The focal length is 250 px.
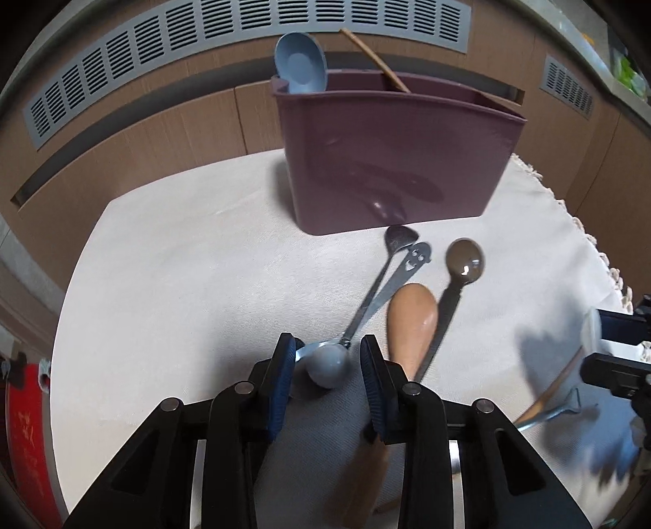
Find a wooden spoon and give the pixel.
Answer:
(411, 322)

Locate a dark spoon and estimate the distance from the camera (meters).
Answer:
(466, 261), 0.164 meters

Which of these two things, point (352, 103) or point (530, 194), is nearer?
point (352, 103)

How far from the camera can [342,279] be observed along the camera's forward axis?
0.160 metres

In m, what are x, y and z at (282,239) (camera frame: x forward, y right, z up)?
(0.181, -0.033, 0.026)

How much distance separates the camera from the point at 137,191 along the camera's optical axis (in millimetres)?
239

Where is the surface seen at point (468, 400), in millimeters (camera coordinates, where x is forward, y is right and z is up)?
(111, 80, -70)

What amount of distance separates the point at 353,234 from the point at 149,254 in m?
0.173

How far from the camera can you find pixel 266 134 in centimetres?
25.4

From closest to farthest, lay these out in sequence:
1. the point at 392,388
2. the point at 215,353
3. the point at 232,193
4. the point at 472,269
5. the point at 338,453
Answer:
1. the point at 392,388
2. the point at 338,453
3. the point at 215,353
4. the point at 472,269
5. the point at 232,193

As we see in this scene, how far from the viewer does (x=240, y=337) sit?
0.449ft

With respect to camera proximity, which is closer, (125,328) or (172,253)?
(125,328)

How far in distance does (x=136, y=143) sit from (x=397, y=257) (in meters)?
0.313

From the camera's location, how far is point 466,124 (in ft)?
0.392

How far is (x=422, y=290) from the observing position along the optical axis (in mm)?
146

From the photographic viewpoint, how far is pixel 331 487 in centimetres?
8.9

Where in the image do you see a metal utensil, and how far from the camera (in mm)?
(330, 366), 119 mm

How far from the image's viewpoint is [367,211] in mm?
172

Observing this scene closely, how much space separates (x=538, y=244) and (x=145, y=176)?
0.452m

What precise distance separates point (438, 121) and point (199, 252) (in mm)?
189
